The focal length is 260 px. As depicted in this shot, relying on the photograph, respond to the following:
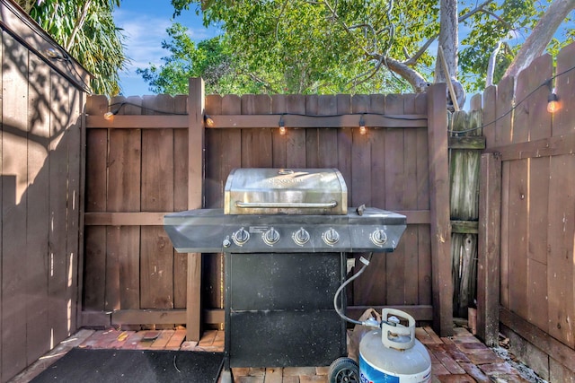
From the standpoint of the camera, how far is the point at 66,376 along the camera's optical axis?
1.61 m

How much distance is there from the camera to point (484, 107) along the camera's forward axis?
2180 mm

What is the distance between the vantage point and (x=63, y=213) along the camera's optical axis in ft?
6.46

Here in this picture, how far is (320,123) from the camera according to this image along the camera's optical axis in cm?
218

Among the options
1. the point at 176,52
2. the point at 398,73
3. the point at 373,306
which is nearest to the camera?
the point at 373,306

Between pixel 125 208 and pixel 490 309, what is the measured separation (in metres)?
3.04

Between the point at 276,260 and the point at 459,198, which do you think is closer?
the point at 276,260

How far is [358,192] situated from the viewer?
2225 mm

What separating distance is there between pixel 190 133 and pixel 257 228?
3.84 ft

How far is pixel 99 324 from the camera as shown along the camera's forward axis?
7.04ft

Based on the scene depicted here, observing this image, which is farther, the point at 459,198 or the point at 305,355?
the point at 459,198

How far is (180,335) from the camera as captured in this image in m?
2.09

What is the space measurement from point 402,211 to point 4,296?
2772mm

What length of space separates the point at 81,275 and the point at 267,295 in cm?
172

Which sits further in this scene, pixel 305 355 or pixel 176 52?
pixel 176 52

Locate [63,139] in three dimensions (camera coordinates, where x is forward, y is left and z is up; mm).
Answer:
(1972, 1722, 400)

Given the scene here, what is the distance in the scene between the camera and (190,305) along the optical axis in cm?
206

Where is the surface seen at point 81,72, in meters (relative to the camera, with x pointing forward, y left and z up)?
(2.17, 1.74, 1.01)

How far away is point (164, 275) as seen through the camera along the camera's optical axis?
2.19 meters

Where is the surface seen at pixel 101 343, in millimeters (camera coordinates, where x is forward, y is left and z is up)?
(1973, 1426, -1167)

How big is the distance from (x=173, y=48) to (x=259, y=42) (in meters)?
7.20

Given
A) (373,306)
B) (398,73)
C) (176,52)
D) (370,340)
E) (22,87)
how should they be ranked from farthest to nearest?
(176,52) → (398,73) → (373,306) → (22,87) → (370,340)

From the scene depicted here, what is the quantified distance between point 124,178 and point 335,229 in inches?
73.5
